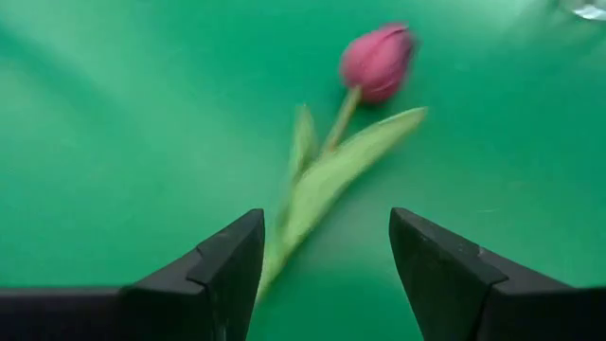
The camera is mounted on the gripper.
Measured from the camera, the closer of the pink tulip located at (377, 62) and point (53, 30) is the pink tulip located at (377, 62).
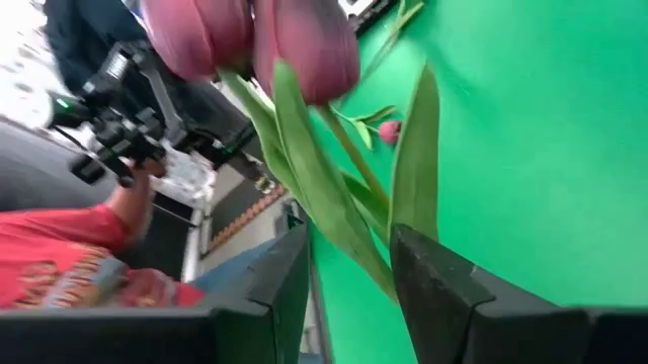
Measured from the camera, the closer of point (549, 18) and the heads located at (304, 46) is the heads located at (304, 46).
